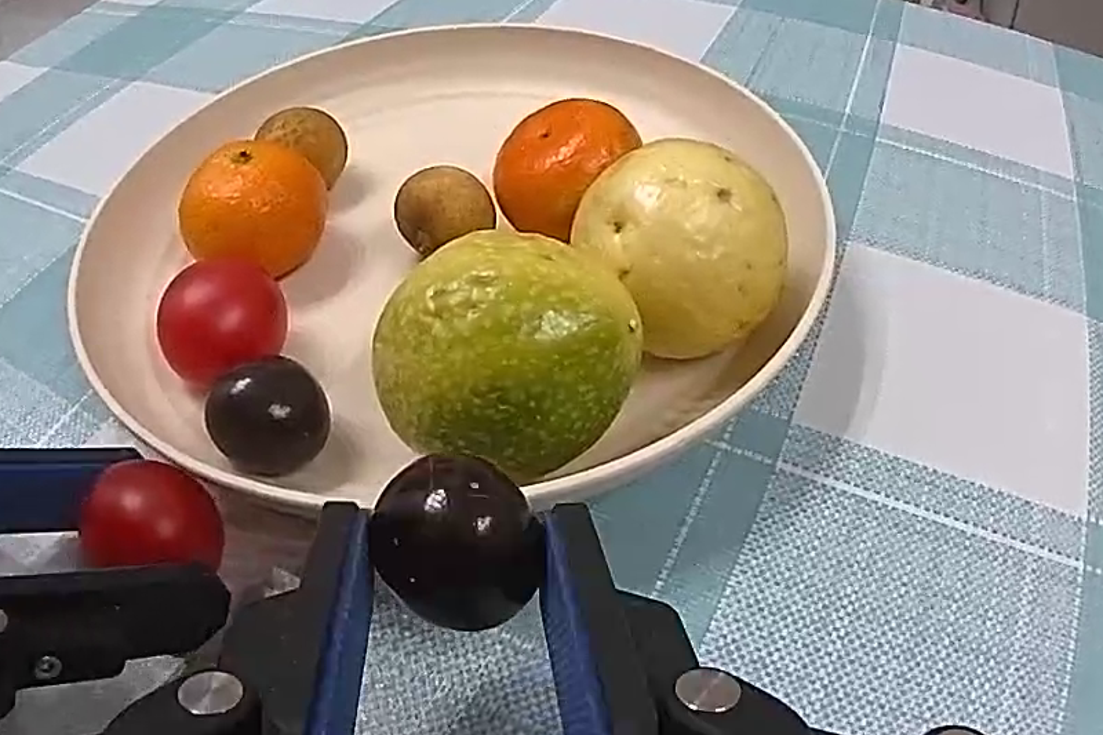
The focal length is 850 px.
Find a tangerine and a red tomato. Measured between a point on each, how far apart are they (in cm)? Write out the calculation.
Tangerine: pixel (255, 199), depth: about 20.9 cm
Red tomato: pixel (224, 316), depth: about 18.6 cm
Difference in the image plane: about 3.0 cm
Depth difference = 20.9 - 18.6 = 2.3 cm
Straight-line distance = sqrt(difference in the image plane^2 + depth difference^2) = sqrt(3.0^2 + 2.3^2) = 3.8 cm
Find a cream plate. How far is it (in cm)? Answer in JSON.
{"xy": [415, 98], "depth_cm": 28.5}
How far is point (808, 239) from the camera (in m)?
0.19
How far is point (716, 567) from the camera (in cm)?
15.8
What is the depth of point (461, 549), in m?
0.11
